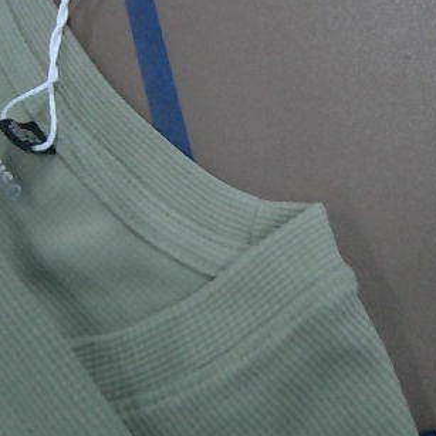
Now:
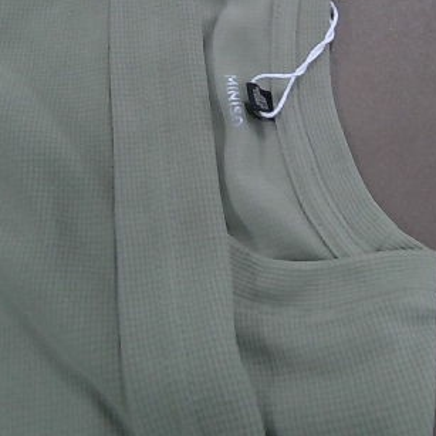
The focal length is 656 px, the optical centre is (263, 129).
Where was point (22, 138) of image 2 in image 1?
out of view
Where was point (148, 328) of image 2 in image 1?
out of view
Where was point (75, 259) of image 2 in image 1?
out of view
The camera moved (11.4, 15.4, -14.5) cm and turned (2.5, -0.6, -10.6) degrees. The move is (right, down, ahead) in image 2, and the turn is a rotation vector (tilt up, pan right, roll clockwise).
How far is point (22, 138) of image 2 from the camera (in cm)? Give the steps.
Same point in image 1: out of view, so can't triangulate
Estimated depth ~ 27.4 cm
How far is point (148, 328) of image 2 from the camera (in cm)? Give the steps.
Same point in image 1: out of view, so can't triangulate
Estimated depth ~ 23.9 cm
